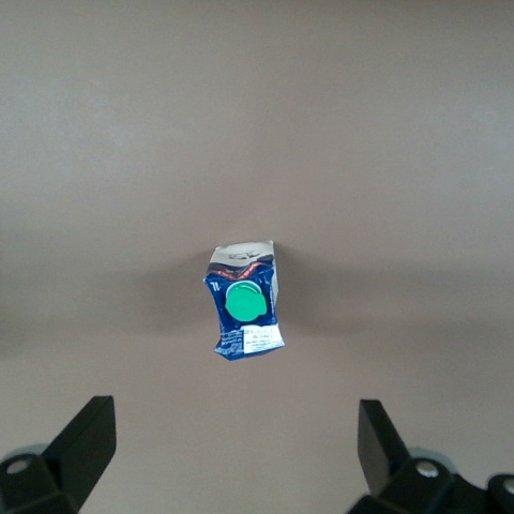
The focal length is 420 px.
the green cap at (245,302) real width:
3 cm
camera range to the green cap at (245,302):
35 cm
